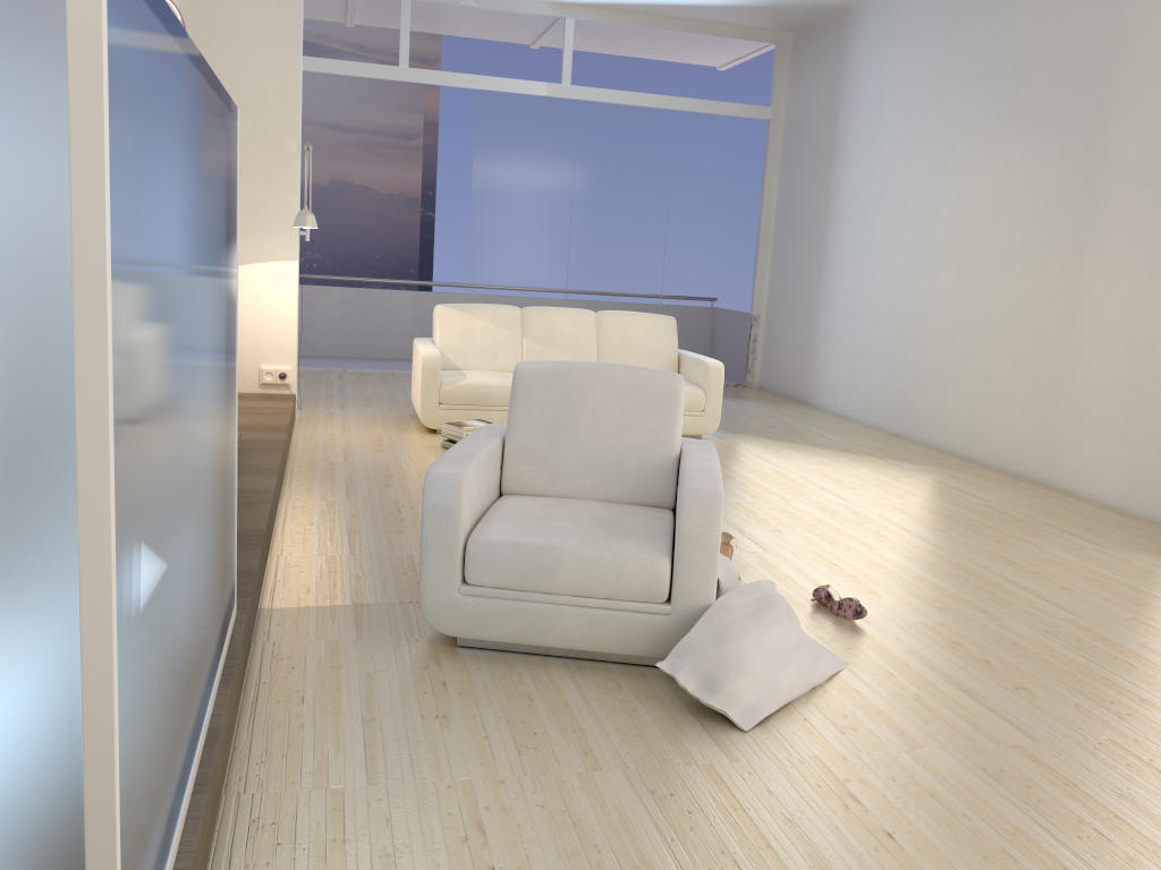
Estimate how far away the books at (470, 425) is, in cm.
635.4
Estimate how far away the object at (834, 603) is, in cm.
372.6
